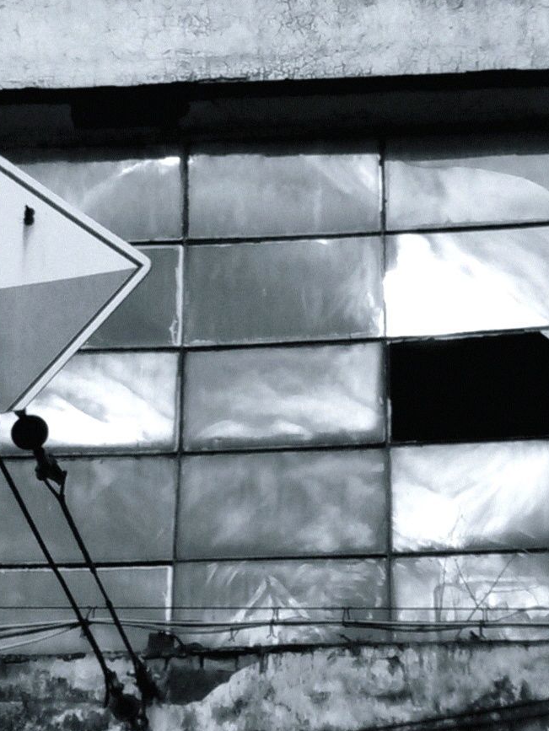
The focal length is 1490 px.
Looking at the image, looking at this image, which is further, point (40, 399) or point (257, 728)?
point (40, 399)

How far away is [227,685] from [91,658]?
56 cm

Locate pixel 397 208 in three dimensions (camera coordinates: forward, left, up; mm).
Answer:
(7014, -579, 737)

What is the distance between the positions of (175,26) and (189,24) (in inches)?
2.5

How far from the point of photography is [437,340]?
22.0 feet

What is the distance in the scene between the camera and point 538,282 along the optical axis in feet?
22.3

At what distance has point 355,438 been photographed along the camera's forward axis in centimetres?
659

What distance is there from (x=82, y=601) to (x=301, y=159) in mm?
2360

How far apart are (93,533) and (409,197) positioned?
2.15 metres

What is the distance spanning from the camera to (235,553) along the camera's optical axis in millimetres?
6428

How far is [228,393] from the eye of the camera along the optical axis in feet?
22.1

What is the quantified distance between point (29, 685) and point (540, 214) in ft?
10.3

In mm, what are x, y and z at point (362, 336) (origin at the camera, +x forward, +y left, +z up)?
(6762, -399, 130)

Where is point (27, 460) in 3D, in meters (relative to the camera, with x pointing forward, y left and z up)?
(6.77, 1.12, -0.43)

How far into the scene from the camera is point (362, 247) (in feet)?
22.8

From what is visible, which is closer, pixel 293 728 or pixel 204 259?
pixel 293 728

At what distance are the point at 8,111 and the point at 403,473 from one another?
258 cm

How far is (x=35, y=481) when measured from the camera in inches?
263

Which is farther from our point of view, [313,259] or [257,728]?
[313,259]

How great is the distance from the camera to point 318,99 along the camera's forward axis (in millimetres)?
7047

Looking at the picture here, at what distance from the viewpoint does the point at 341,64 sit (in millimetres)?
6932
